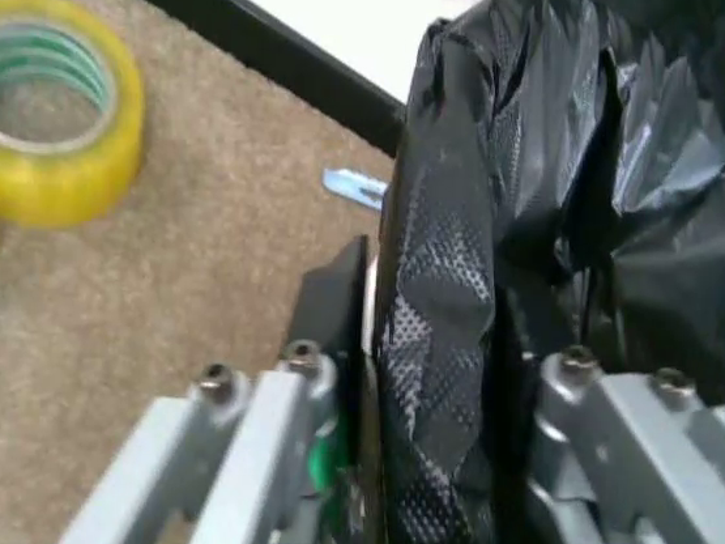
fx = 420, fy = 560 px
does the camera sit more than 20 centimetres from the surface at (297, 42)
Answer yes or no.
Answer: Yes
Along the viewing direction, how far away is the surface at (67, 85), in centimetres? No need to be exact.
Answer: Roughly 33 centimetres
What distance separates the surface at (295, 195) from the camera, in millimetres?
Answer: Roughly 403 millimetres
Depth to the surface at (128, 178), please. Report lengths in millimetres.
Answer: Roughly 333 millimetres
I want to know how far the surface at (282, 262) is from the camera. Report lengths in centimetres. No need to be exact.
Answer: Roughly 37 centimetres
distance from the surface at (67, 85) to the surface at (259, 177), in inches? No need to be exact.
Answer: Roughly 6 inches
